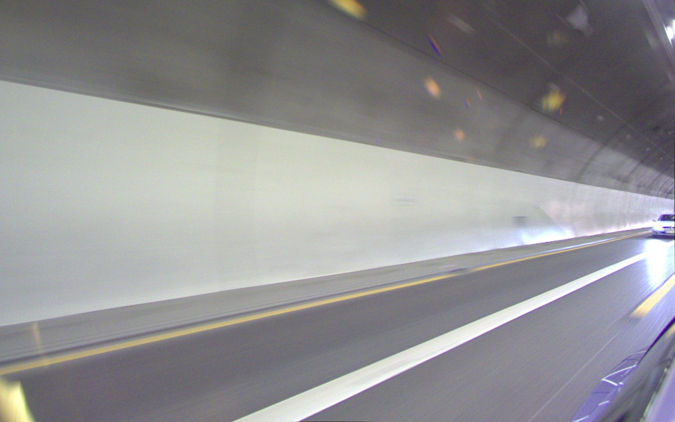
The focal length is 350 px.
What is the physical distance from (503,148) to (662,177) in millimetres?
31033

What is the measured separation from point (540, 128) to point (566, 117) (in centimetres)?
158

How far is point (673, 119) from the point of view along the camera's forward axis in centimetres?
2052

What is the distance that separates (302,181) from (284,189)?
1.62ft

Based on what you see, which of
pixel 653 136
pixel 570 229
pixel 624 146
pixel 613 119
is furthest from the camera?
pixel 653 136

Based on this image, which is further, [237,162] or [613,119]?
[613,119]

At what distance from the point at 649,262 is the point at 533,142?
5654 millimetres

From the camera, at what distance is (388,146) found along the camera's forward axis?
8998 millimetres

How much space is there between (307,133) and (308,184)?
107cm

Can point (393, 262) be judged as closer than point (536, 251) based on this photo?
Yes

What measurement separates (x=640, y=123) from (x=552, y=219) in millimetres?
7651

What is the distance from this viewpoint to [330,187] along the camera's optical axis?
8.11 meters

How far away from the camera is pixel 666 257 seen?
36.8 feet

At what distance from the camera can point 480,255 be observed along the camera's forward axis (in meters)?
10.8

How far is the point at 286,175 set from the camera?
7315mm

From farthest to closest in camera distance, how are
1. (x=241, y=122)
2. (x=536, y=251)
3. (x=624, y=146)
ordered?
(x=624, y=146) > (x=536, y=251) > (x=241, y=122)

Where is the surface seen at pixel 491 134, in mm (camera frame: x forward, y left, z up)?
(11752, -5330, 2355)

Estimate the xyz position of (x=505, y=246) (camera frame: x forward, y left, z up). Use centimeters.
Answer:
(1351, -667, -146)

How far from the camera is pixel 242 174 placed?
6.67m

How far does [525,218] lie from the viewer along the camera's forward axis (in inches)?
599

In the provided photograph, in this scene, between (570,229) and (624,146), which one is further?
(624,146)

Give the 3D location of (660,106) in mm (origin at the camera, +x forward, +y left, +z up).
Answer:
(17826, -16698, 4925)

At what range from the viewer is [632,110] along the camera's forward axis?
658 inches
